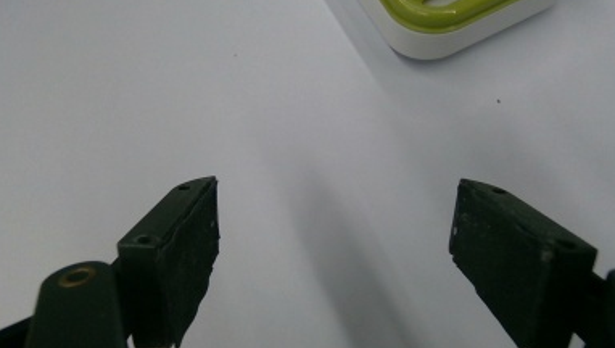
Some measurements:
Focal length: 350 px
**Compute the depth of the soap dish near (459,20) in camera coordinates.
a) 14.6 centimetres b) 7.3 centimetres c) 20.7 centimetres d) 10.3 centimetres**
a

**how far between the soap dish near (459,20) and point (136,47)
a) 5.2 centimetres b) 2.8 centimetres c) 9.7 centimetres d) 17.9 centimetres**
d

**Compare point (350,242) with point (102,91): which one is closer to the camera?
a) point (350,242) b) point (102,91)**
a

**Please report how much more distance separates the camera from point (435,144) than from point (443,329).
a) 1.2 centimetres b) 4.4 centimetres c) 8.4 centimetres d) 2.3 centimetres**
d

